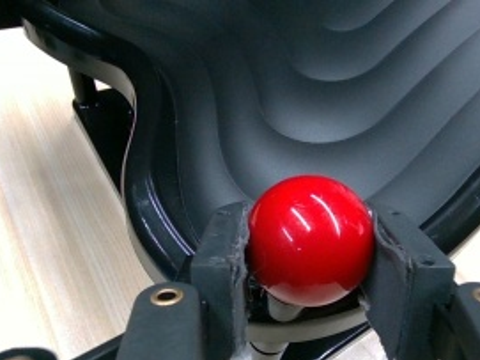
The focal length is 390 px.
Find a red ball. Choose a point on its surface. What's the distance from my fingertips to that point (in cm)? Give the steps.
Where the fingertips would meet: pixel (300, 242), depth ≈ 11.2 cm
Red ball: pixel (310, 243), depth ≈ 8.2 cm
Ahead = object depth − fingertip depth = 8.2 − 11.2 = -3.0 cm
Right of the fingertips ≈ 0.0 cm
Down from the fingertips ≈ -0.2 cm
Distance = √(ahead² + right² + down²) = √((-3.0)² + 0.0² + (-0.2)²) = 3.0 cm
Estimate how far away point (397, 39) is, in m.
0.157
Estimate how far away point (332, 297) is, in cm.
8.7
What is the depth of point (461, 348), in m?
0.065
